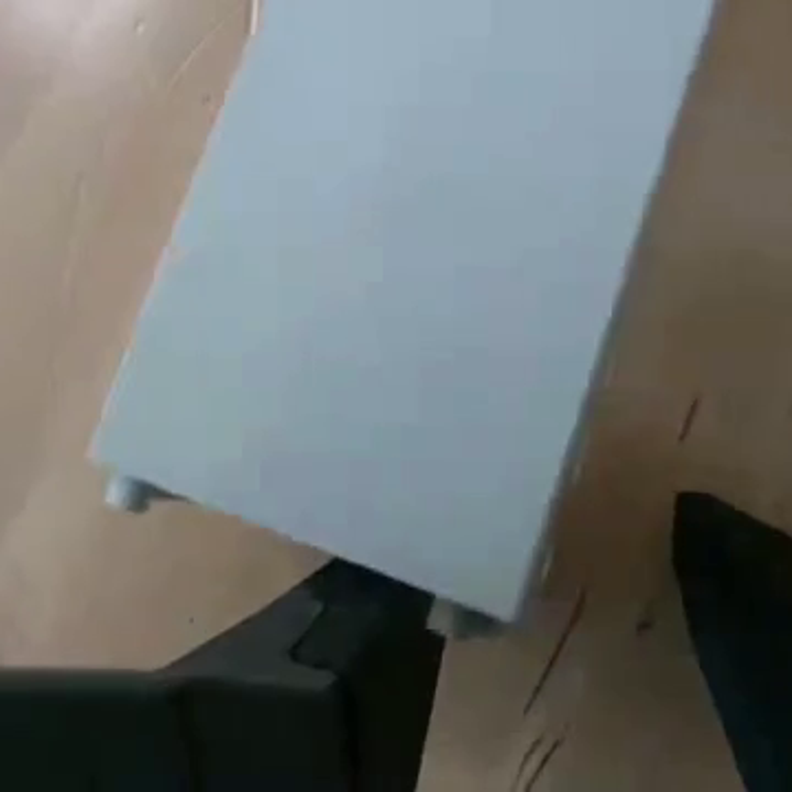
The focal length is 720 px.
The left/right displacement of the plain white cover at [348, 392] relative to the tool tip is 2.5 centimeters to the left.
